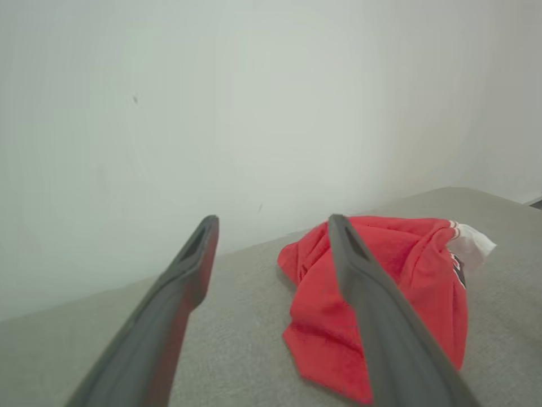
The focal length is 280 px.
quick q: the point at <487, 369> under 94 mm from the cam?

no

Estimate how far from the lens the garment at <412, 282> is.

221 mm

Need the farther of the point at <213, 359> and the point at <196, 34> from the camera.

the point at <196, 34>

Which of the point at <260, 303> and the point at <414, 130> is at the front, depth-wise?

the point at <260, 303>

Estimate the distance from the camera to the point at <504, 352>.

236 mm

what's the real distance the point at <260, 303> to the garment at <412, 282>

165 mm

